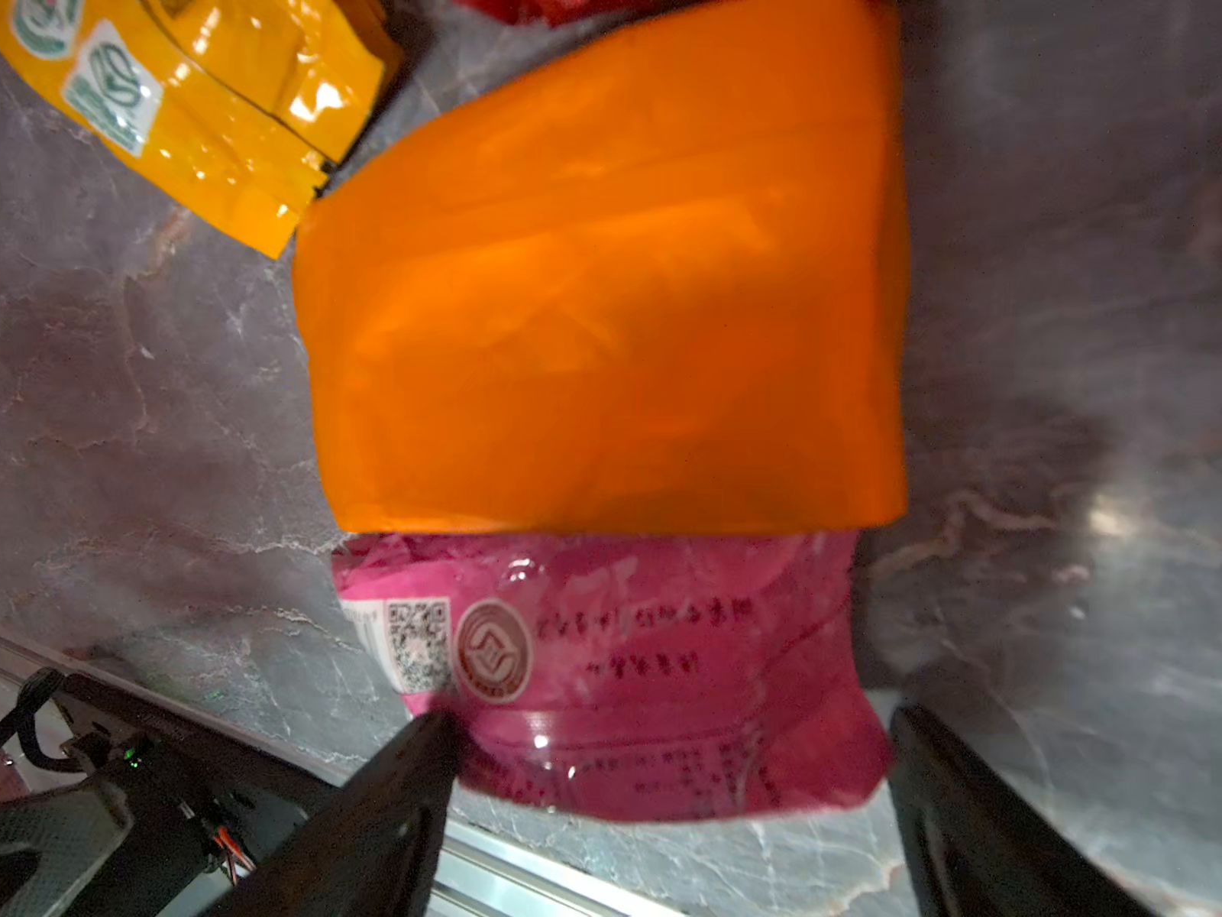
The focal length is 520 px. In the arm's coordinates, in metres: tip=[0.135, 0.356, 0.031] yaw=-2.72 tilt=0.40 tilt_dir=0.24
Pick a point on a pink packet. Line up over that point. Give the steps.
Pink packet: at (639, 670)
Going straight down, the gripper lands at: (704, 661)
Error right in the image: about 0.000 m
Error up in the image: about 0.027 m
Image right, in the arm's axes = (cos(yaw), sin(yaw)) = (cos(-2.72), sin(-2.72)) = (-0.912, -0.409)
Image up, in the arm's axes = (-sin(yaw), cos(yaw)) = (0.409, -0.912)
Move = error right * image right + error up * image up = 0.000 * (-0.912, -0.409) + 0.027 * (0.409, -0.912) = (0.011, -0.025) m
Goal = tip + move = (0.135, 0.356) + (0.011, -0.025) = (0.146, 0.331) m
Length of the move = sqrt(0.011^2 + (-0.025)^2) = 0.027 m
Lined up to begin with (within 0.02 m)? 0.027 >= 0.02, so no
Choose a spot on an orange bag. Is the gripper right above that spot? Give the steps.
Orange bag: at (619, 221)
Going straight down, the gripper lands at: (704, 661)
Error right in the image: about -0.005 m
Error up in the image: about 0.083 m
Image right, in the arm's axes = (cos(yaw), sin(yaw)) = (cos(-2.72), sin(-2.72)) = (-0.912, -0.409)
Image up, in the arm's axes = (-sin(yaw), cos(yaw)) = (0.409, -0.912)
Move = error right * image right + error up * image up = -0.005 * (-0.912, -0.409) + 0.083 * (0.409, -0.912) = (0.039, -0.074) m
Goal = tip + move = (0.135, 0.356) + (0.039, -0.074) = (0.174, 0.282) m
Length of the move = sqrt(0.039^2 + (-0.074)^2) = 0.084 m
Lined up (within 0.02 m)? 0.084 >= 0.02, so no
